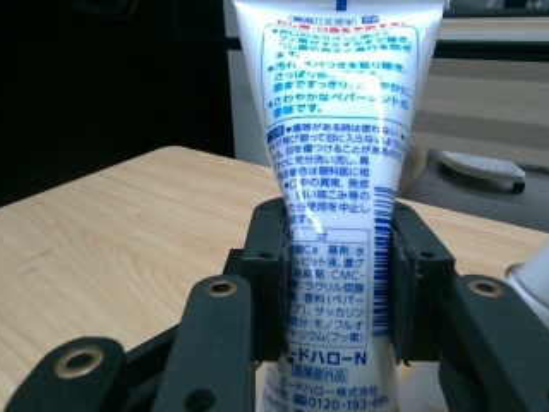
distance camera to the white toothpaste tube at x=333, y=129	8.7 cm
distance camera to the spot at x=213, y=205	44.0 cm
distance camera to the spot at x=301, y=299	8.6 cm
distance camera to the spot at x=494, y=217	135.1 cm
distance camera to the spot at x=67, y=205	46.5 cm
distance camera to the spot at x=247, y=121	150.5 cm
